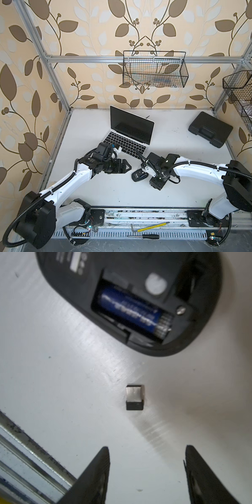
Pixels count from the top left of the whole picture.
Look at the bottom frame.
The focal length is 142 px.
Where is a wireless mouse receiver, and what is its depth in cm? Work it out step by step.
Position in the image: (135, 396)
Opposite edges: (134, 384), (134, 410)
Apparent size = 410 - 384 = 26 px
True size ≈ 2.0 cm
Distance from the camera = focal length × true size / apparent size = 142 × 2.0 / 26 = 10.9 cm
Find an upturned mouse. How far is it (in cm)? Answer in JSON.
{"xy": [62, 284], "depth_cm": 7.7}
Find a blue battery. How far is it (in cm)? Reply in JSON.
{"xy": [132, 311], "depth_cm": 7.9}
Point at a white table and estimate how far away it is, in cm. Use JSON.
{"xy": [245, 382], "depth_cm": 10.9}
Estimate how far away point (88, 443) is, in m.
0.138
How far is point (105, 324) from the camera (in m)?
0.083
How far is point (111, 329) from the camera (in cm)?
8.4
